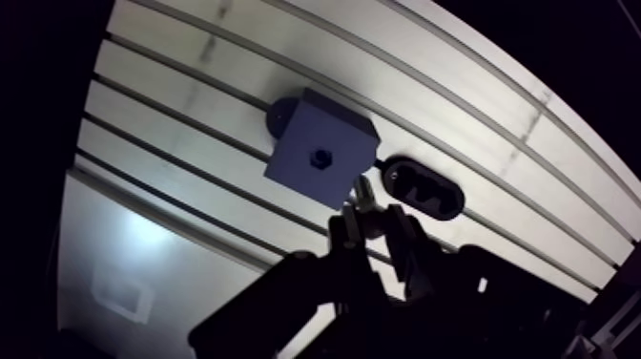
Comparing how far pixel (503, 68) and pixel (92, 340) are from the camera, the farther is pixel (92, 340).
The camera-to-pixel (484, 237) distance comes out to 411 millimetres.
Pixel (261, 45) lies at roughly 336 millimetres from the camera.
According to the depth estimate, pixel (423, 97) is 349 millimetres from the camera.
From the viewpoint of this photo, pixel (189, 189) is 404 millimetres away.
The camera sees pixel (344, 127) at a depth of 295 millimetres.
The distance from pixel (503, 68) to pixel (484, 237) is 204 millimetres.
